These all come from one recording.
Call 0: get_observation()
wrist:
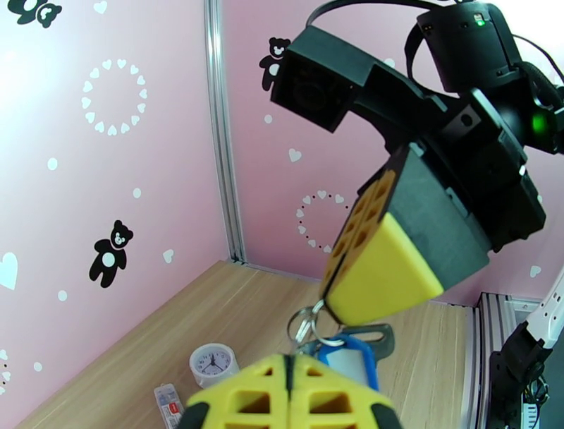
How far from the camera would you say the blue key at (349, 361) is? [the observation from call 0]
4 inches

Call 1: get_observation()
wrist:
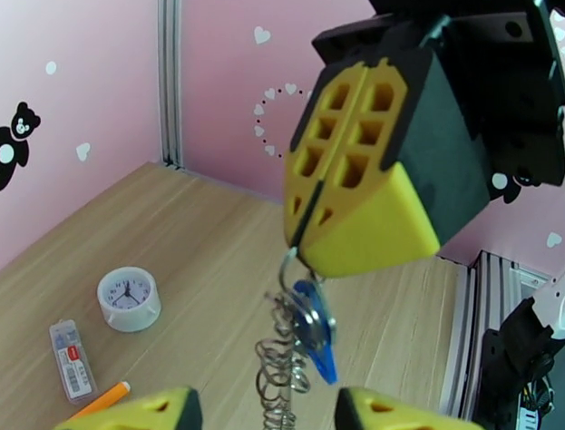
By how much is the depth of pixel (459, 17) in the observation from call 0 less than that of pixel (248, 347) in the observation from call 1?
14 inches

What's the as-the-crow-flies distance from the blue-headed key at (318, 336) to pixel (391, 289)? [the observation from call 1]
20 inches

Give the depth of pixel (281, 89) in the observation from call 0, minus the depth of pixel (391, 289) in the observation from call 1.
-17 inches

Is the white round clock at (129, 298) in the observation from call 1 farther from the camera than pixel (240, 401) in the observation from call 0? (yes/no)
Yes

